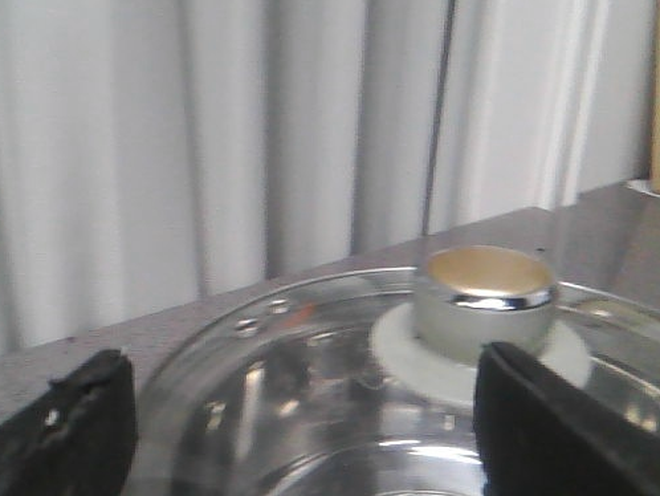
The estimated depth of point [639, 271] from the camera is twenty-eight inches.
The distance between the lens and point [190, 20] is twenty-one inches.
The photo places point [131, 313] at a depth of twenty-three inches.
From the viewpoint of this photo, point [493, 444] is four inches away.
Point [320, 492] lies at a distance from point [243, 173] of about fourteen inches.
Seen from the camera, point [320, 492] lies at a depth of twelve inches.
Point [131, 313] lies at a distance from point [190, 20] of about ten inches.
distance from point [639, 271] to point [493, 444] is roughly twenty-six inches
